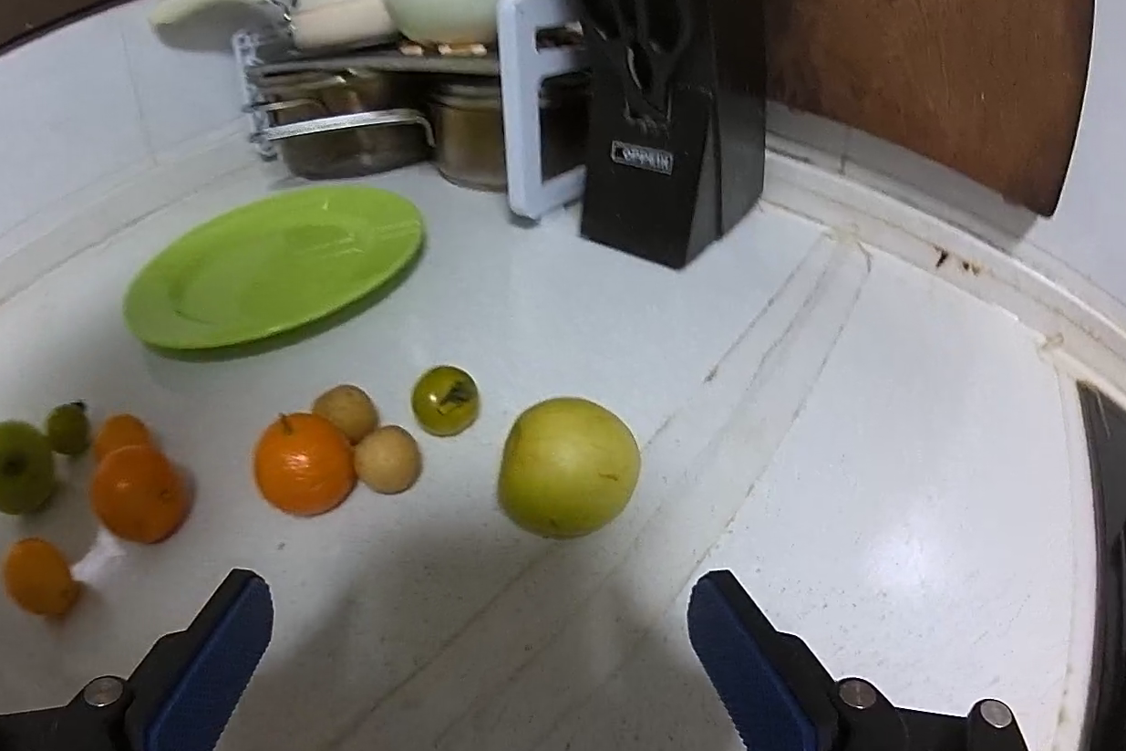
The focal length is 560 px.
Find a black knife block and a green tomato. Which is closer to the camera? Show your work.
Black knife block: pixel (666, 186), depth ~ 31.6 cm
Green tomato: pixel (444, 396), depth ~ 23.5 cm
Comparison: 23.5 < 31.6
Closer to the camera: green tomato
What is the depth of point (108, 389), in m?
0.297
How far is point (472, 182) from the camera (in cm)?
45.6
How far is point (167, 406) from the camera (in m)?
0.280
